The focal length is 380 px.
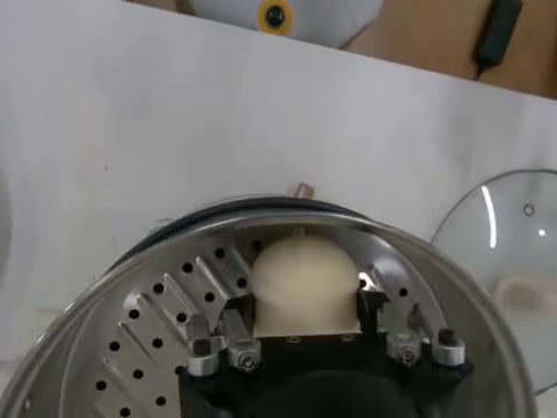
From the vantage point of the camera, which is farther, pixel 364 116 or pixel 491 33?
pixel 491 33

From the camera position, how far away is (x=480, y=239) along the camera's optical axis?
0.431 m

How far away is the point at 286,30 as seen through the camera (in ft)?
2.981

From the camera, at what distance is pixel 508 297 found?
0.415 m

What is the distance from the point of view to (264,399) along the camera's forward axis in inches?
4.97

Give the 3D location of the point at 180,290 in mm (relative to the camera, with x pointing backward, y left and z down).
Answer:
(-247, 64, 53)

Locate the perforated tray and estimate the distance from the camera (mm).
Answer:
(167, 317), 247 mm

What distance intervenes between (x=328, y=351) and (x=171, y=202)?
0.909 feet

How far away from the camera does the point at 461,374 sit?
0.139 metres

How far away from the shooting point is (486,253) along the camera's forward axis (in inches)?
17.03

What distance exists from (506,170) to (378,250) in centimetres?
28.1

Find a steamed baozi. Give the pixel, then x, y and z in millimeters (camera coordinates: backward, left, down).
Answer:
[305, 283], at (-211, -15, 42)

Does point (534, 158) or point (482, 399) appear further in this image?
point (534, 158)

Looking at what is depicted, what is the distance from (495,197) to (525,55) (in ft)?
3.714

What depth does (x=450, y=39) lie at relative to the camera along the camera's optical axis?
3.970ft

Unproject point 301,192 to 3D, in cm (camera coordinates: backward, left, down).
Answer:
(-39.1, -2.4, -1.7)

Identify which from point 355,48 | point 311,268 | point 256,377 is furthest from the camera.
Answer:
point 355,48

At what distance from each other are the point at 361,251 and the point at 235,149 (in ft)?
0.632

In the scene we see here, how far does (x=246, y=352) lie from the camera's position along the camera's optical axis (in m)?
0.144
